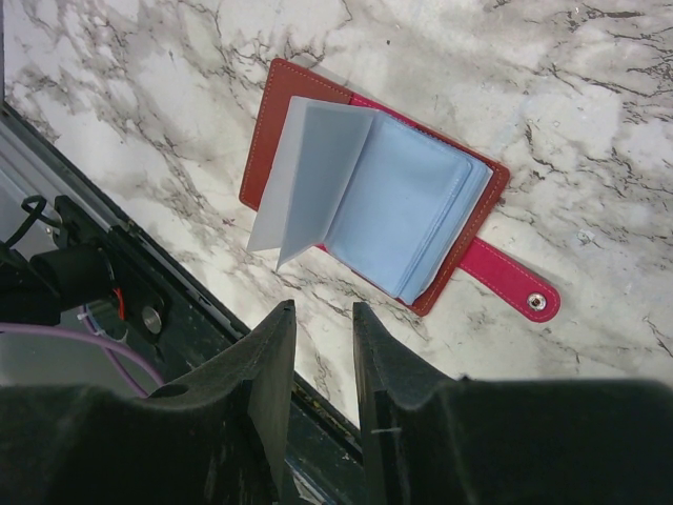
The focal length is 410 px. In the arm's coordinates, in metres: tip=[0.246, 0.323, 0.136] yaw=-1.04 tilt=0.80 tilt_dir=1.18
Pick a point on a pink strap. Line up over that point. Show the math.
Pink strap: at (496, 270)
Going straight down, the gripper lands at: (430, 245)
Error right in the picture ~ 0.036 m
Error up in the picture ~ -0.011 m
Picture right, in the arm's axes = (cos(yaw), sin(yaw)) = (cos(-1.04), sin(-1.04)) = (0.506, -0.862)
Picture up, in the arm's axes = (-sin(yaw), cos(yaw)) = (0.862, 0.506)
Move = error right * picture right + error up * picture up = 0.036 * (0.506, -0.862) + (-0.011) * (0.862, 0.506) = (0.009, -0.037) m
Goal = tip + move = (0.246, 0.323) + (0.009, -0.037) = (0.255, 0.286) m
Length of the move = sqrt(0.009**2 + (-0.037)**2) = 0.038 m
Lined up before moving (within 0.02 m)? 0.038 >= 0.02, so no
